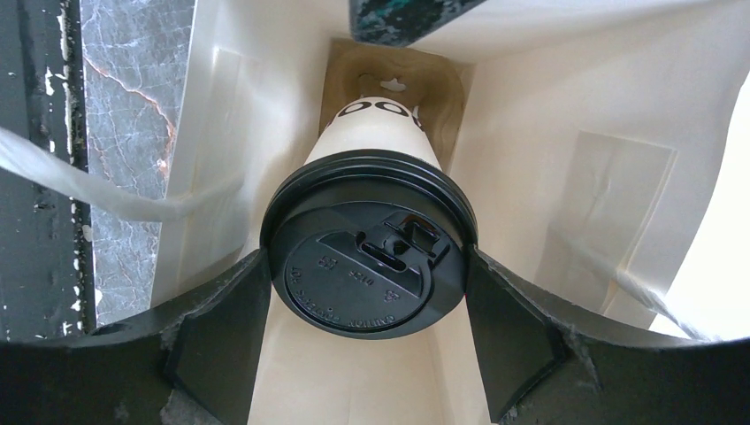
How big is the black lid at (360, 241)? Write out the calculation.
Real span ~ 7.4 cm
Edge pixels: (265, 220), (465, 265)
Apparent span = sqrt((465 - 265)**2 + (265 - 220)**2) = 205 px
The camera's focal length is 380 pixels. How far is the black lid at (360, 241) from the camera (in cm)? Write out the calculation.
Distance = focal length * real span / apparent span = 380 * 7.4 / 205 = 13.7 cm
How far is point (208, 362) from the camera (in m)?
0.088
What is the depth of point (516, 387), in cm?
9.5
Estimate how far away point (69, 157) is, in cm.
24.1
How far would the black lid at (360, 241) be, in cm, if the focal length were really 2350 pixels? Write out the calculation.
Distance = focal length * real span / apparent span = 2350 * 7.4 / 205 = 84.8 cm
